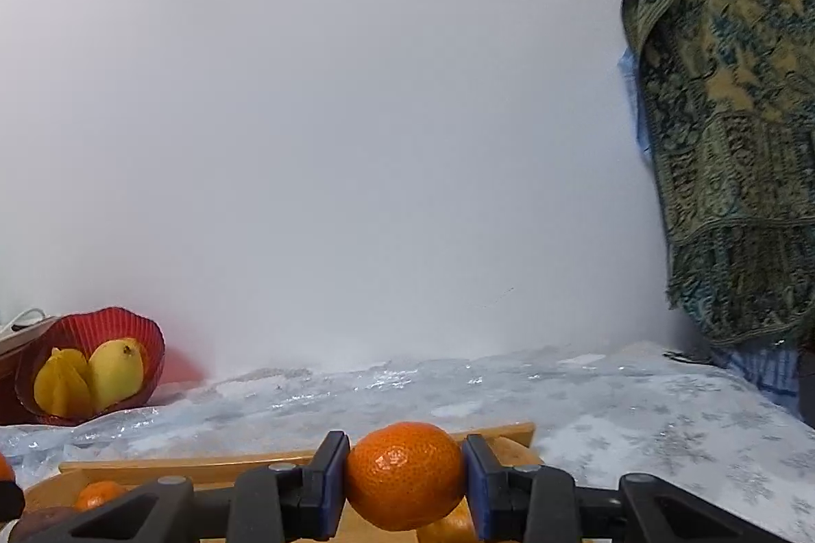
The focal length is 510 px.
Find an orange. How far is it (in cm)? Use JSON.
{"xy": [406, 475], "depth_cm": 11.1}
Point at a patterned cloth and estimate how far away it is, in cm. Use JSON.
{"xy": [779, 91], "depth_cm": 49.4}
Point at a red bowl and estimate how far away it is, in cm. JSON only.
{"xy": [82, 330], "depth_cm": 63.3}
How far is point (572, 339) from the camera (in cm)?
68.1
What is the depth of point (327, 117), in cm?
62.4
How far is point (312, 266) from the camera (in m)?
0.670
